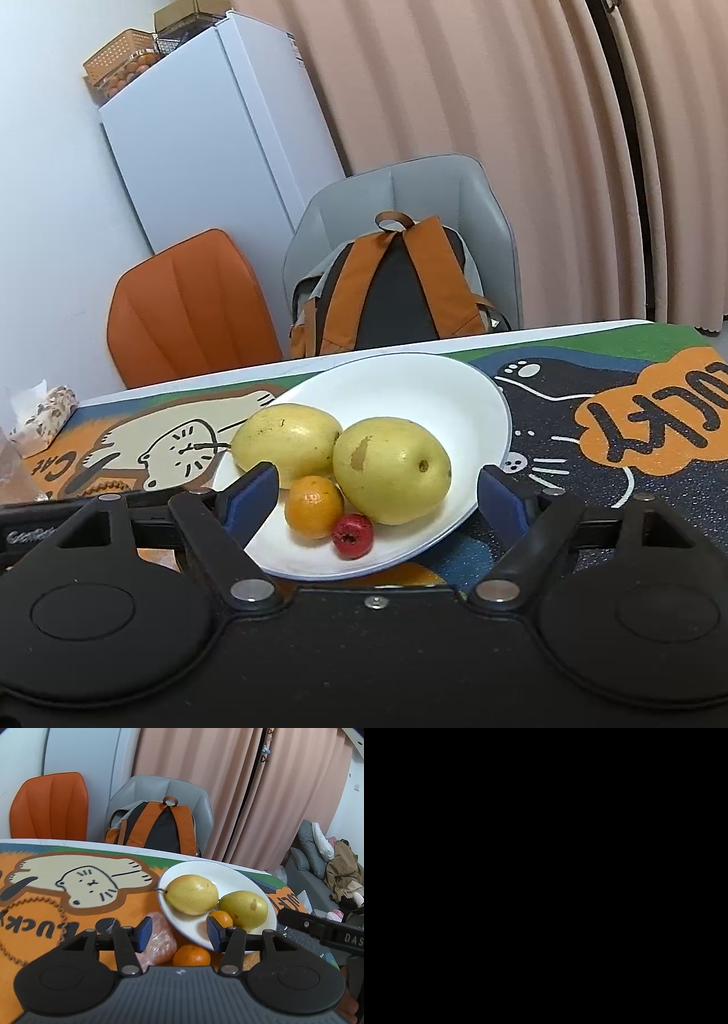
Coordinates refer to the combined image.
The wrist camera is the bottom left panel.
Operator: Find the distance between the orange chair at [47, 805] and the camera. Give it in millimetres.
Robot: 633 millimetres
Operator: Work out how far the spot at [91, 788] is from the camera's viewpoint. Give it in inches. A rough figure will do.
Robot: 30 inches
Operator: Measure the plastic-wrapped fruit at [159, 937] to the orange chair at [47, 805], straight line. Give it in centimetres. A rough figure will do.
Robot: 94 centimetres
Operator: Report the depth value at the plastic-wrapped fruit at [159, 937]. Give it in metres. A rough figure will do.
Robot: 0.20 metres
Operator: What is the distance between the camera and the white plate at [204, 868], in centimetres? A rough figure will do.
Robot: 33 centimetres
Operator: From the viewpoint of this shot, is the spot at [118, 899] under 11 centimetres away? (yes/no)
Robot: no
